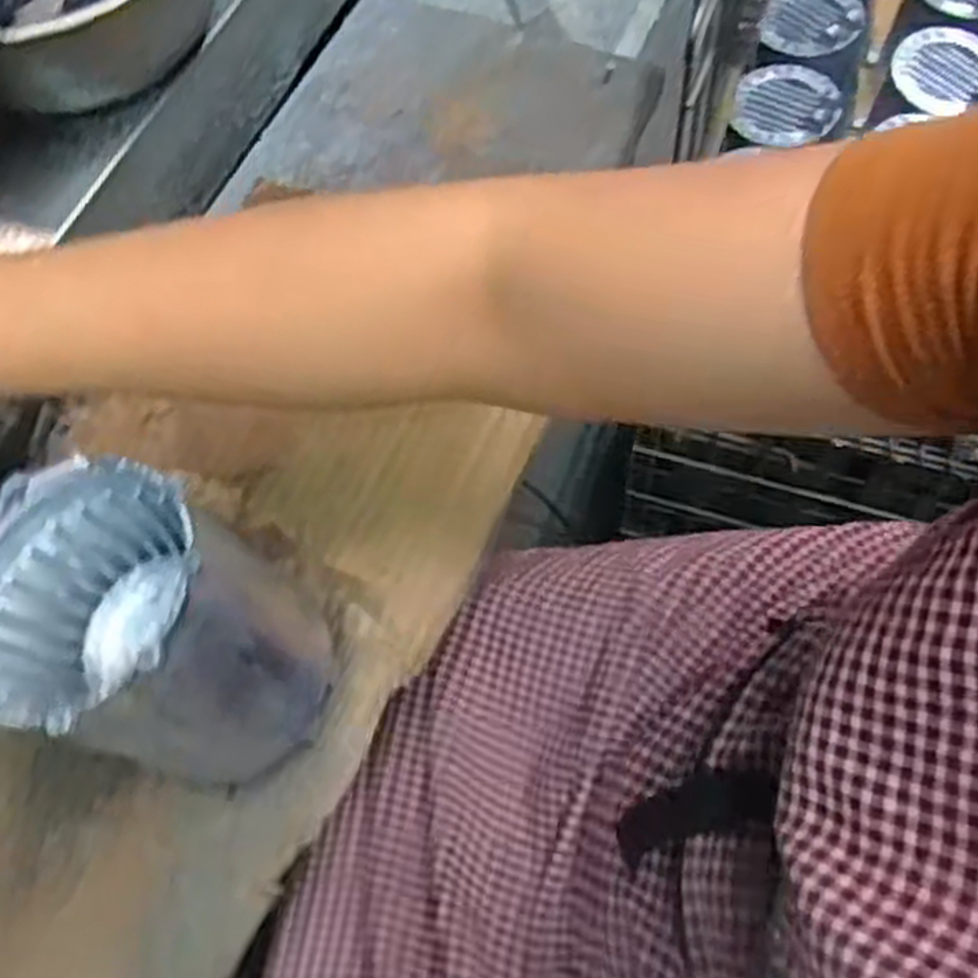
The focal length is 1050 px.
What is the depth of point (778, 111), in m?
0.793
